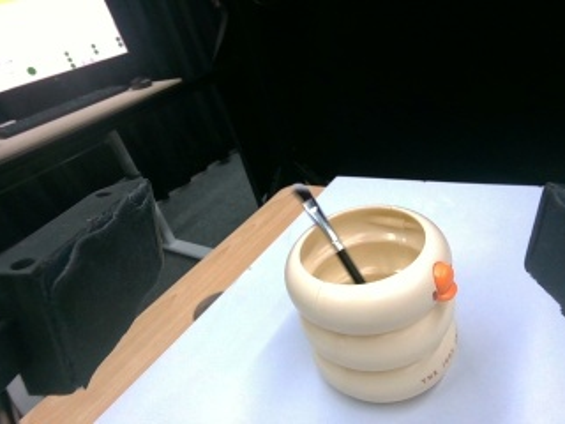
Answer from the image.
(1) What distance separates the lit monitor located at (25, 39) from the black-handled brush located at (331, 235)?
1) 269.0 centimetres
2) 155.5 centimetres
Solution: 2) 155.5 centimetres
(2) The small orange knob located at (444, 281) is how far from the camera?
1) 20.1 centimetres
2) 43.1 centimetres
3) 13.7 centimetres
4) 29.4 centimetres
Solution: 1) 20.1 centimetres
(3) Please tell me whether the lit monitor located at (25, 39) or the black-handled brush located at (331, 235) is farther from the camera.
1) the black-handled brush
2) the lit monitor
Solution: 2) the lit monitor
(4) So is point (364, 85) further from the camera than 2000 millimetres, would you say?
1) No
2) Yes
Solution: 1) No
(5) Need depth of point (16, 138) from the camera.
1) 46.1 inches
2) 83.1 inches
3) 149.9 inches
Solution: 1) 46.1 inches
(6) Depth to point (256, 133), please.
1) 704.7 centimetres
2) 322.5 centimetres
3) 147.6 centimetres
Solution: 3) 147.6 centimetres
